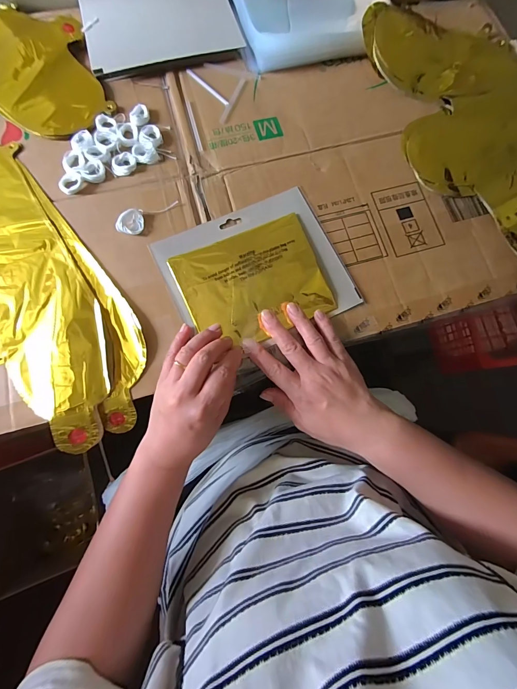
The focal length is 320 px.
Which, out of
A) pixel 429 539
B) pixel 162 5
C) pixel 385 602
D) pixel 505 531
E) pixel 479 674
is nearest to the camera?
pixel 479 674

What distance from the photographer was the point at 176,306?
355 mm

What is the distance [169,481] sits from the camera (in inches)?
12.55

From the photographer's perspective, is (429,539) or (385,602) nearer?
(385,602)

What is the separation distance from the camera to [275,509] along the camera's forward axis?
332 mm

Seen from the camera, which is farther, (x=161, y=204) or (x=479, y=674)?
(x=161, y=204)

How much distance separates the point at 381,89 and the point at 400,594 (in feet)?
1.838

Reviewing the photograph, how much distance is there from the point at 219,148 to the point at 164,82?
0.138 meters

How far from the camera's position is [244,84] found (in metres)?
0.411

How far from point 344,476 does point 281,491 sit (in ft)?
0.231

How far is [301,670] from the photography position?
8.11 inches

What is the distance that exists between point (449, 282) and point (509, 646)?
32.0 cm

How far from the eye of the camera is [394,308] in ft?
1.238

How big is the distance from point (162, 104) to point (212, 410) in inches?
16.06

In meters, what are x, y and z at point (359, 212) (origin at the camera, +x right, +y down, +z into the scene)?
(0.127, -0.169, 0.391)

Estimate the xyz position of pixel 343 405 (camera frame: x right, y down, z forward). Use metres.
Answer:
(0.084, 0.057, 0.331)

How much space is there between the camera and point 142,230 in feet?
1.207

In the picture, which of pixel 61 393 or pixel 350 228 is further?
pixel 350 228

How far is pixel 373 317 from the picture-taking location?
37.2 cm

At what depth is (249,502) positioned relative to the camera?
37.8 cm

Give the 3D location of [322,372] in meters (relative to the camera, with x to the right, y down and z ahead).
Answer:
(0.065, 0.024, 0.335)

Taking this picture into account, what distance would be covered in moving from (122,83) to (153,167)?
0.492 ft

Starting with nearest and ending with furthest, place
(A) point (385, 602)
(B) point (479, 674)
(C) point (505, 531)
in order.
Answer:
1. (B) point (479, 674)
2. (A) point (385, 602)
3. (C) point (505, 531)
